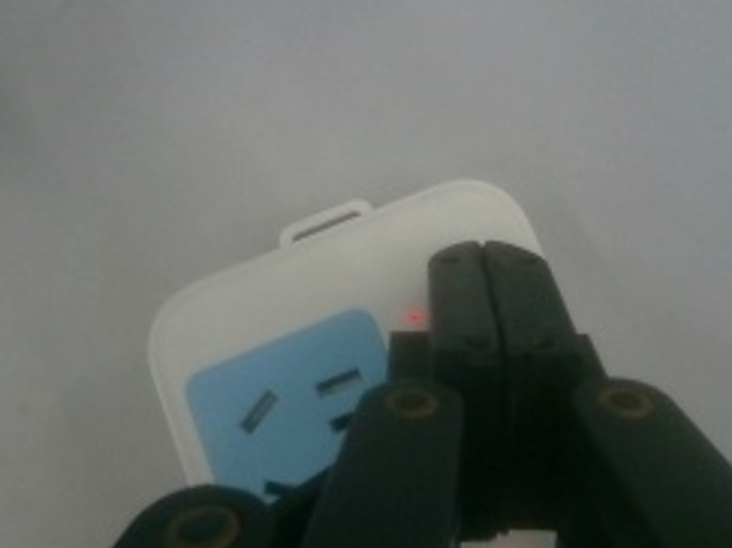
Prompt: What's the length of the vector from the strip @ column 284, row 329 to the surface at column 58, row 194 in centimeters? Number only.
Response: 7.1

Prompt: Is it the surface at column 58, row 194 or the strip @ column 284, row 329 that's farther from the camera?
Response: surface at column 58, row 194

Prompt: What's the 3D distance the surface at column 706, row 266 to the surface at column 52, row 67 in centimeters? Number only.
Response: 15.4

